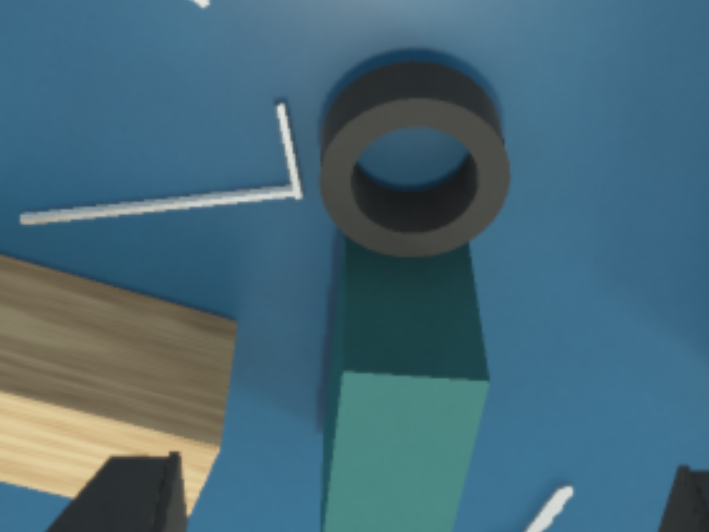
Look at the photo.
> How far back is the surface at (654, 240) relative to the block at (399, 412), as seen by the camera (meters)?
About 0.037 meters.
> Which lies at the greater depth: the surface at (541, 34) or the surface at (548, 250)?
The surface at (548, 250).
> What's the depth to the hex key at (195, 200) (meters)?
About 0.269 meters.
> Is the surface at (574, 49) farther from the camera than the surface at (1, 518), or is it the other way around?
The surface at (1, 518).
